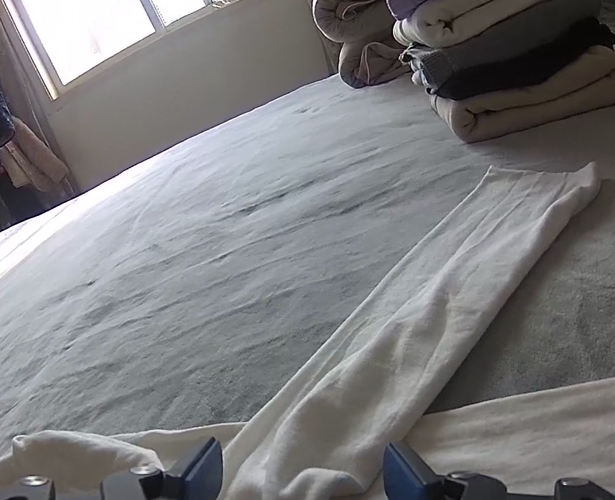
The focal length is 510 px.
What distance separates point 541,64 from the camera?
16.71 inches

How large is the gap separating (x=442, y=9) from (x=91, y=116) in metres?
2.586

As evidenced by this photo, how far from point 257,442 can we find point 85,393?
19.9 centimetres

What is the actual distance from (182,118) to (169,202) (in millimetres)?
2003

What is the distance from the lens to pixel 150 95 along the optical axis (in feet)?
8.452

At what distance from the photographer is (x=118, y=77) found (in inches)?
99.99

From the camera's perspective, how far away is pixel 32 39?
8.083 ft

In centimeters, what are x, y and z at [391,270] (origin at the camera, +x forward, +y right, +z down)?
(30.4, 5.1, 1.2)

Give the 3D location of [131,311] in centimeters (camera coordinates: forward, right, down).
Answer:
(43.1, -15.7, 5.2)

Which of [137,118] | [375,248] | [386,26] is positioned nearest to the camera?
[375,248]

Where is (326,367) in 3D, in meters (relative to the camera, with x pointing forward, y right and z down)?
(0.234, 0.009, 0.055)

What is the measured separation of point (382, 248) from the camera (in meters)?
0.336

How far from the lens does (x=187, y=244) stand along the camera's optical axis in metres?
0.535

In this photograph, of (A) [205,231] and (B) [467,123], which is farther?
(A) [205,231]

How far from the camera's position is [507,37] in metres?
0.428

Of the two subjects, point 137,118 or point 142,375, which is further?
point 137,118

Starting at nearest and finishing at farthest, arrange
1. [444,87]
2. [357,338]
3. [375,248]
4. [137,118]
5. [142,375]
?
1. [357,338]
2. [142,375]
3. [375,248]
4. [444,87]
5. [137,118]

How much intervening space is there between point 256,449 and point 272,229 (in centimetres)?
30.1

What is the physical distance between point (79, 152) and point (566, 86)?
2.721 m

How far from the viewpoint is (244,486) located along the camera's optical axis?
0.500ft

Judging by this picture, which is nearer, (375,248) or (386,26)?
(375,248)

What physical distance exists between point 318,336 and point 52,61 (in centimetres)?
297.4

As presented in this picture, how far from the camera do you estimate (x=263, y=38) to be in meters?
2.503
